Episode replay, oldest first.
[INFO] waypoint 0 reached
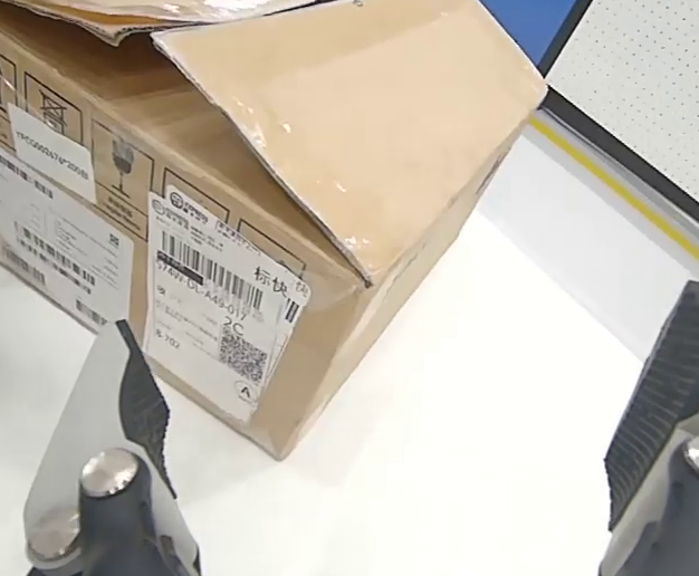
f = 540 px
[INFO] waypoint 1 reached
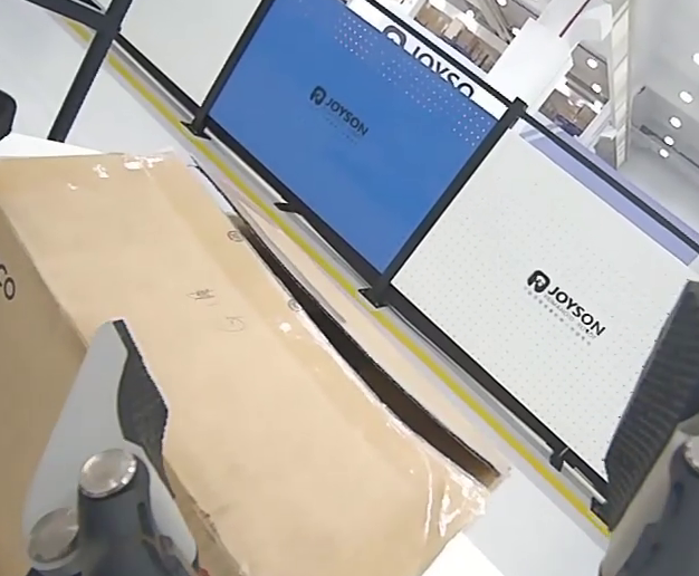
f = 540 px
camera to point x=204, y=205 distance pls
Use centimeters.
35.8 cm
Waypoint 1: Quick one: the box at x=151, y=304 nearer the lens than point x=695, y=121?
yes
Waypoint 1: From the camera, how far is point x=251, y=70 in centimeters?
300.2 cm
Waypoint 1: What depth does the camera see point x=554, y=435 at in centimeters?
235.1 cm
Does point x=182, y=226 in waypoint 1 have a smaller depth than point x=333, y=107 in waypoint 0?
no
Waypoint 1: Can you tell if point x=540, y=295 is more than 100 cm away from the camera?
yes
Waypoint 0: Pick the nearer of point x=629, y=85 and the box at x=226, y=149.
the box at x=226, y=149
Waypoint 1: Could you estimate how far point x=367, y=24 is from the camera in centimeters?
265.1 cm
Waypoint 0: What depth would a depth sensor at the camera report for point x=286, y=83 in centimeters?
23.8 cm
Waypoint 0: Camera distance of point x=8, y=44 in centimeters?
23.8 cm
